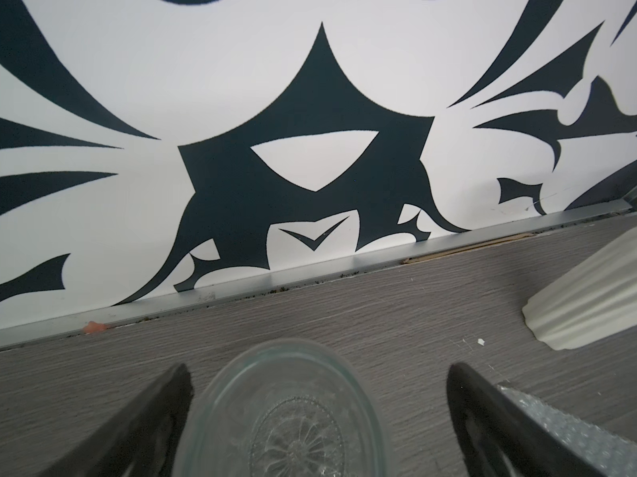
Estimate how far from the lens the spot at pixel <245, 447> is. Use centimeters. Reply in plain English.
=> The distance between the lens and the spot at pixel <245, 447> is 24.1 cm.
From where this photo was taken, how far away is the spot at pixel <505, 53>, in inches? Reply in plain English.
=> The estimated depth of the spot at pixel <505, 53> from the camera is 9.2 in.
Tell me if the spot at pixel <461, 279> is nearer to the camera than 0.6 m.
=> yes
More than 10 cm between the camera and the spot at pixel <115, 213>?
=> yes
